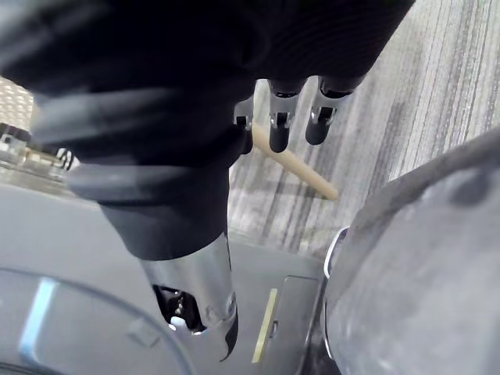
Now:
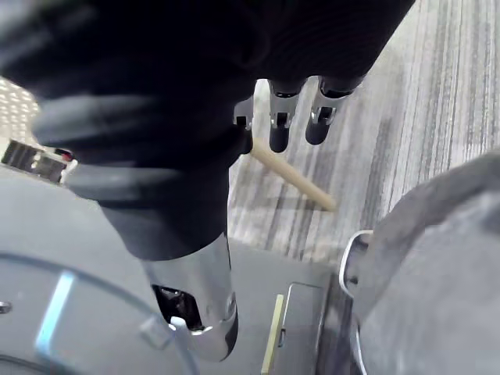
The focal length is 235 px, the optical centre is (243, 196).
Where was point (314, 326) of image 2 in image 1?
[307, 316]
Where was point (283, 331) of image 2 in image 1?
[275, 323]
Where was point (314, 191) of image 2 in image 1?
[315, 179]
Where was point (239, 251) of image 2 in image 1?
[233, 248]
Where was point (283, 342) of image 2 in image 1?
[274, 333]
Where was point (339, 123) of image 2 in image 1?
[347, 106]
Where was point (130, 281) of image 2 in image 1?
[116, 284]
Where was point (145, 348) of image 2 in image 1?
[134, 347]
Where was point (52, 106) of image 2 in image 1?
on the gripper
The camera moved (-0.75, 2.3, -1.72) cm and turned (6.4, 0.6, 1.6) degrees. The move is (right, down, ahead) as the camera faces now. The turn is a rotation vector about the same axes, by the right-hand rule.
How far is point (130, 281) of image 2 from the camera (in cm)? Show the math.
Same point in image 1: (116, 284)
Lens distortion: small
Corrected for the turn = (116, 284) rotated by (-6.4, -0.6, -1.6) degrees = (109, 320)
Shift in y = 320 − 281 = 39 px
Pixels from centre = 320 − 196 = 124 px
Depth = (focal length × move down − pixels from centre × move ahead) / shift = (235 × 2.3 − 124 × (-1.72)) / 39 = (540.5 − (-213.28)) / 39 = 753.78 / 39 = 19.3 cm
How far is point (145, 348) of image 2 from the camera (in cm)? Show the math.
Same point in image 1: (134, 347)
Lens distortion: small
Corrected for the turn = (134, 347) rotated by (-6.4, -0.6, -1.6) degrees = (127, 391)
Shift in y = 391 − 348 = 43 px
Pixels from centre = 391 − 196 = 195 px
Depth = (focal length × move down − pixels from centre × move ahead) / shift = (235 × 2.3 − 195 × (-1.72)) / 43 = (540.5 − (-335.4)) / 43 = 875.9 / 43 = 20.4 cm
